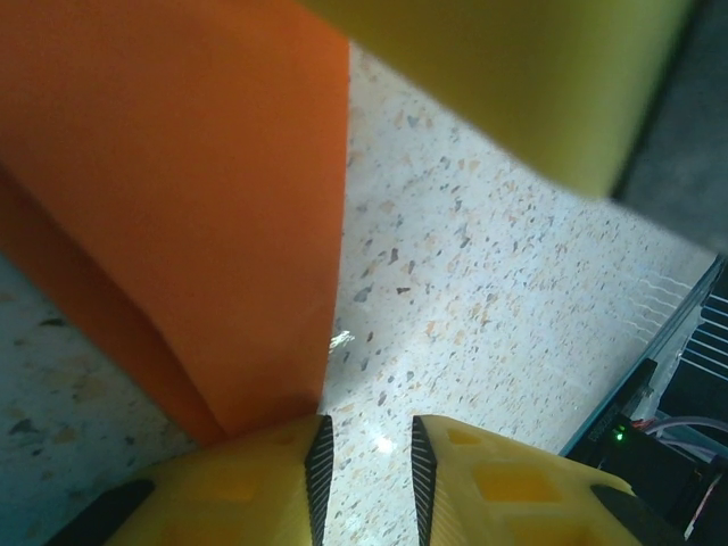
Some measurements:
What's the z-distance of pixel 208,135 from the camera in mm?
~53 mm

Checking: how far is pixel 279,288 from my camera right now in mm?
~70 mm

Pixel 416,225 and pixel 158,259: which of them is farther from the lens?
Pixel 416,225

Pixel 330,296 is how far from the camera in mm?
~79 mm

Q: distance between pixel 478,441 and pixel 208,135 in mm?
~63 mm

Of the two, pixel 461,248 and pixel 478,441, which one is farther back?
Pixel 461,248

